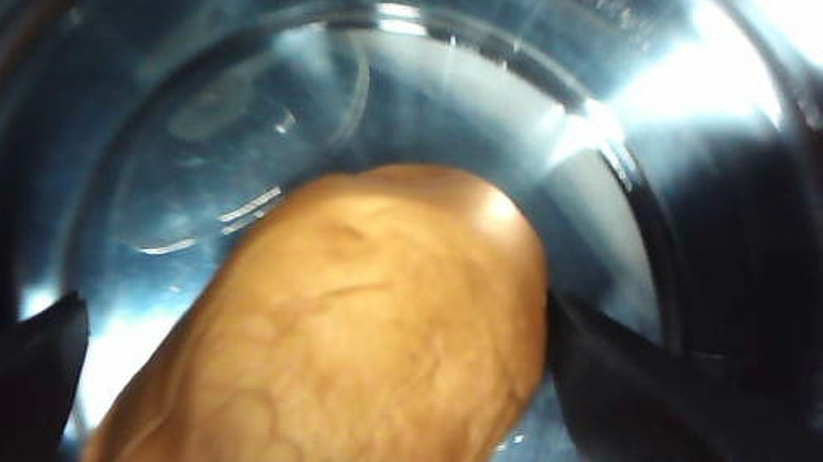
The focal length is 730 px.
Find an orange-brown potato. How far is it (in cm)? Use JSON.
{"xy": [340, 384], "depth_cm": 9.5}
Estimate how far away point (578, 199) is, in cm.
15.8
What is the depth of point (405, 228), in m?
0.10
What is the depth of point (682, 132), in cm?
14.1
